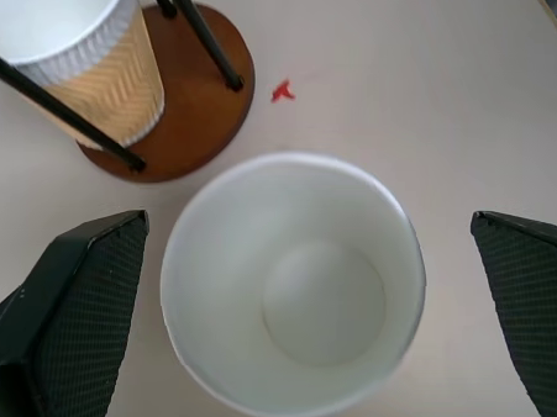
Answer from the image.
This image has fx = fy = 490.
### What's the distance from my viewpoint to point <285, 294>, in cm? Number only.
22.0

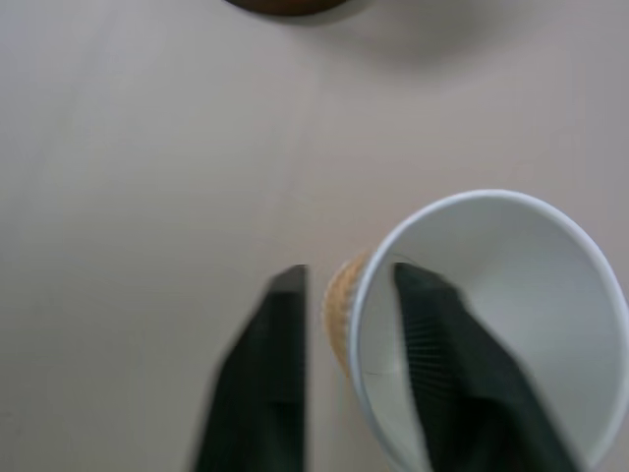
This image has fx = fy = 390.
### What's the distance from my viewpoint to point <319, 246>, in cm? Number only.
17.3

